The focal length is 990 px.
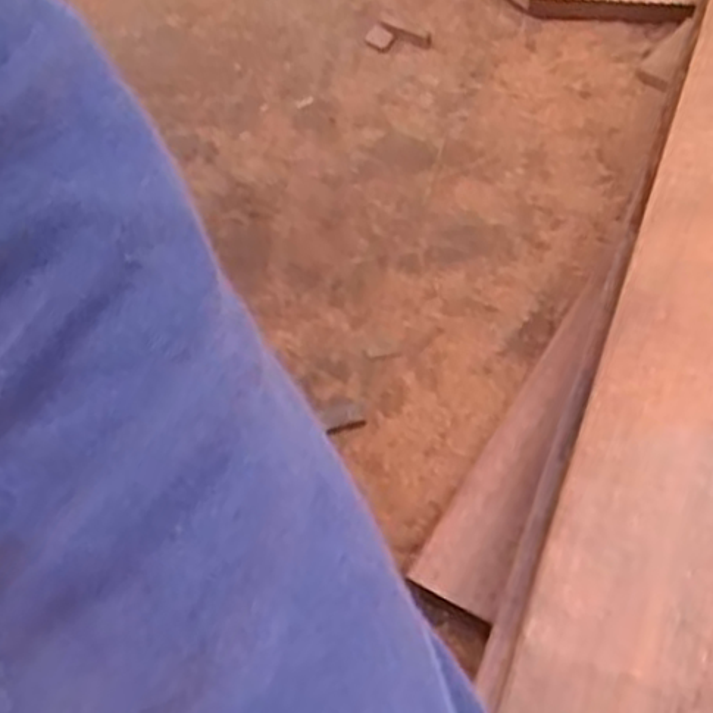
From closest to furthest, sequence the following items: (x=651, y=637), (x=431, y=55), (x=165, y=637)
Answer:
(x=165, y=637) < (x=651, y=637) < (x=431, y=55)

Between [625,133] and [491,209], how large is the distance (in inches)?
4.37

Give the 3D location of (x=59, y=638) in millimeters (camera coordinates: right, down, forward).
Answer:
(-53, 50, 188)

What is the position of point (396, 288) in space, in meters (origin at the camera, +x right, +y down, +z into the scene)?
(0.026, -0.043, 0.613)

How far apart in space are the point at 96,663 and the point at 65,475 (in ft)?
0.112

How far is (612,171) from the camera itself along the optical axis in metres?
0.641

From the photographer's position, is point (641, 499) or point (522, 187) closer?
point (641, 499)

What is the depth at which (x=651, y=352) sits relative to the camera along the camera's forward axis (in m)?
0.454

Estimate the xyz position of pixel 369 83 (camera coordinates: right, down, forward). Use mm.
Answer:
(10, -199, 710)

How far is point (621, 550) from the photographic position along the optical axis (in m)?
0.408

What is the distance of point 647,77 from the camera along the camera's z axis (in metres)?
0.679

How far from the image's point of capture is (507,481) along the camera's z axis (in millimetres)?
513

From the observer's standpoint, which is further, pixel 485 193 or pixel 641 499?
pixel 485 193

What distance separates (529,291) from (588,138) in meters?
0.134

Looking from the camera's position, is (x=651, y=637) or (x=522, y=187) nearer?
(x=651, y=637)

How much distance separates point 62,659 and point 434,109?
0.560 meters

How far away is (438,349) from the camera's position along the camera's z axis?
23.14 inches

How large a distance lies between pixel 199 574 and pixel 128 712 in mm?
27

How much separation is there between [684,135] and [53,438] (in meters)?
0.440

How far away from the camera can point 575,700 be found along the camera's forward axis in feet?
1.242

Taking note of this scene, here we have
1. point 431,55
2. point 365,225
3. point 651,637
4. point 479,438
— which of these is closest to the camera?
point 651,637

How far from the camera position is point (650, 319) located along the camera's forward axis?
0.468m

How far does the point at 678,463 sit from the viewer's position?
1.397 feet
